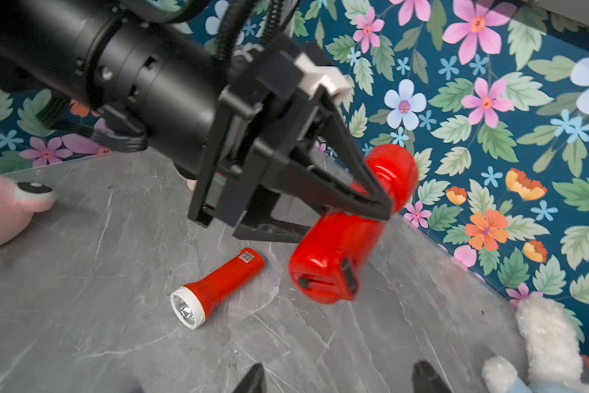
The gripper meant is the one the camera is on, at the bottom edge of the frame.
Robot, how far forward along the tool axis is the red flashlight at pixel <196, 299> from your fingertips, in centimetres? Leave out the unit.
18.7
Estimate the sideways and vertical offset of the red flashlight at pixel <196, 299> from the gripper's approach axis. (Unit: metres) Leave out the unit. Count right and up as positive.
-0.157, -0.136
